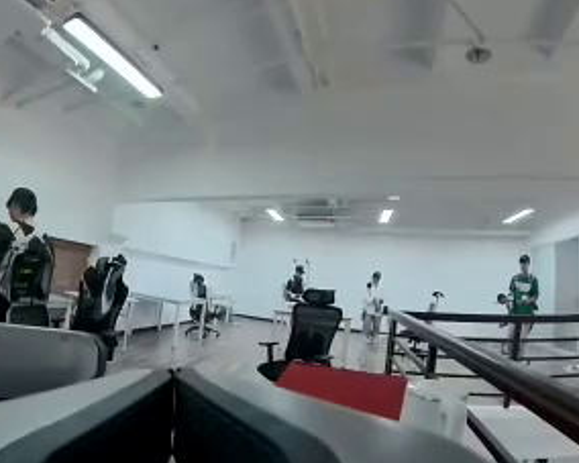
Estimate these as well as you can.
**Question:** Of the surface at <398, 231> and the surface at <382, 109>, which one is farther from the camera? Tell me briefly.
**Answer:** The surface at <398, 231> lies farther out.

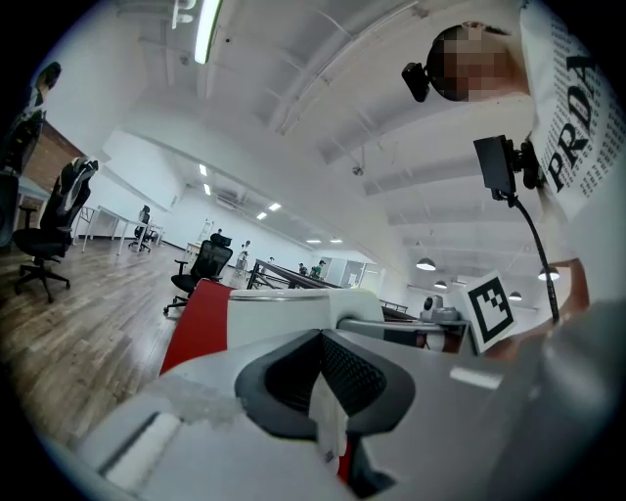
**Question:** Of the surface at <242, 137> and the surface at <226, 232>, which one is farther from the camera? Tell me briefly.
**Answer:** The surface at <226, 232> lies farther out.

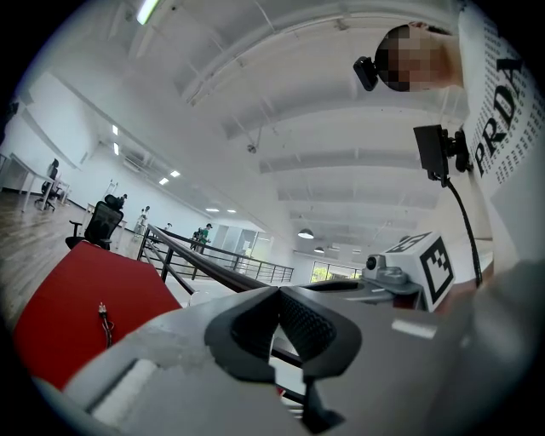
**Question:** Of the surface at <249, 146> and the surface at <183, 214>, which one is farther from the camera? Tell me briefly.
**Answer:** The surface at <183, 214> lies farther out.

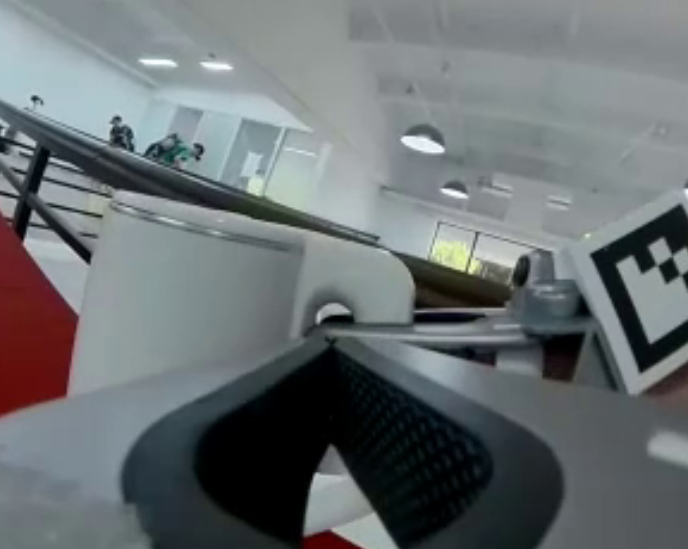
**Question:** Of the surface at <424, 110> and the surface at <564, 56>, which one is farther from the camera? Tell me briefly.
**Answer:** The surface at <424, 110> lies farther out.

